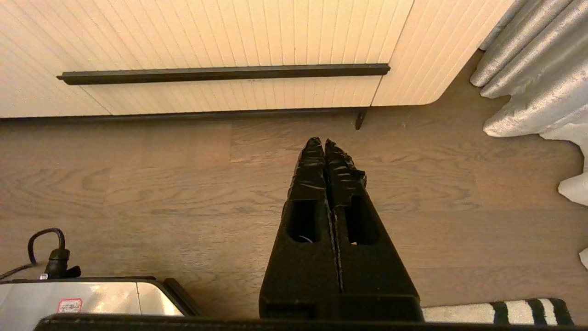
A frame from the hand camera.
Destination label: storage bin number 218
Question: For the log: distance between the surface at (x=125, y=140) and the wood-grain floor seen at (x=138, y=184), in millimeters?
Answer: Going straight from the surface at (x=125, y=140) to the wood-grain floor seen at (x=138, y=184) covers 140 millimeters.

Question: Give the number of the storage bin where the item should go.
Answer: The item should go in storage bin number 218.

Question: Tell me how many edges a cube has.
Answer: A cube has 12 edges.

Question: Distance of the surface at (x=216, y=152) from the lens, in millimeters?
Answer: The range from the camera to the surface at (x=216, y=152) is 776 millimeters.

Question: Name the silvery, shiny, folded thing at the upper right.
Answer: A curtain.

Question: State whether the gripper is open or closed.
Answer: Closed.

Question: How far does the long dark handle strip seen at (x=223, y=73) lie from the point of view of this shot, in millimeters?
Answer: The long dark handle strip seen at (x=223, y=73) lies at roughly 532 millimeters from the camera.

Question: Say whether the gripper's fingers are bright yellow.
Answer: No, the gripper's fingers are black.

